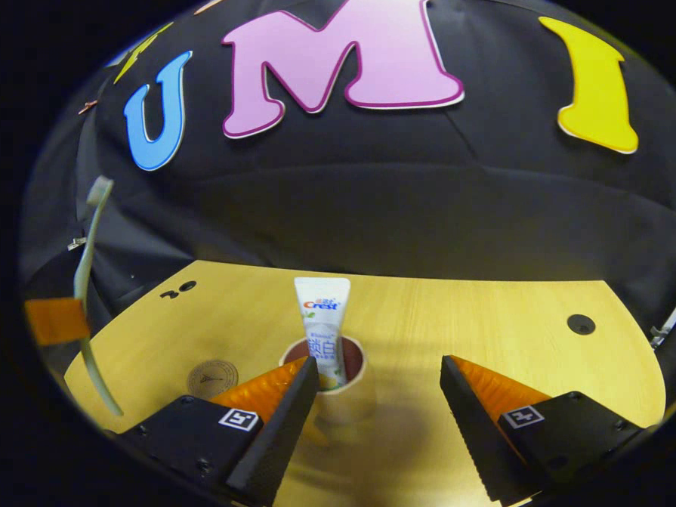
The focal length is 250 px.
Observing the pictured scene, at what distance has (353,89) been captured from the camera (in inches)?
9.72

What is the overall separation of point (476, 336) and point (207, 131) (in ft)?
1.899

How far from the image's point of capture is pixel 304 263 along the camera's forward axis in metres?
0.515

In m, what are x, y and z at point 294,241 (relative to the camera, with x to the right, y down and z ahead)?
(-0.085, -0.027, 0.473)

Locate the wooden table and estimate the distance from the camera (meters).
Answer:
[497, 338], 0.256 meters

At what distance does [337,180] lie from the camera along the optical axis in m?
0.346

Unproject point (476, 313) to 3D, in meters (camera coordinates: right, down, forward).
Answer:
(0.205, 0.103, 0.311)

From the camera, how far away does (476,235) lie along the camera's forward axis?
12.89 inches

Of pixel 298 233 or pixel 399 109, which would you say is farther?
pixel 298 233

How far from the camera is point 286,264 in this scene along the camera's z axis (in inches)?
21.30

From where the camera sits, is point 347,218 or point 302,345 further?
point 347,218

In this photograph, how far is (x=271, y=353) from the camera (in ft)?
1.041

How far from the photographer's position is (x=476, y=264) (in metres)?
0.364

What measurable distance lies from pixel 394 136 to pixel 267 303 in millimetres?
384

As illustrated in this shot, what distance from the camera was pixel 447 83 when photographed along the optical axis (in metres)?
0.204

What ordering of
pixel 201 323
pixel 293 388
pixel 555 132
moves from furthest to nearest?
1. pixel 201 323
2. pixel 555 132
3. pixel 293 388

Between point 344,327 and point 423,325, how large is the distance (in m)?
0.117

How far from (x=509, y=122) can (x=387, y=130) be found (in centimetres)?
16.2
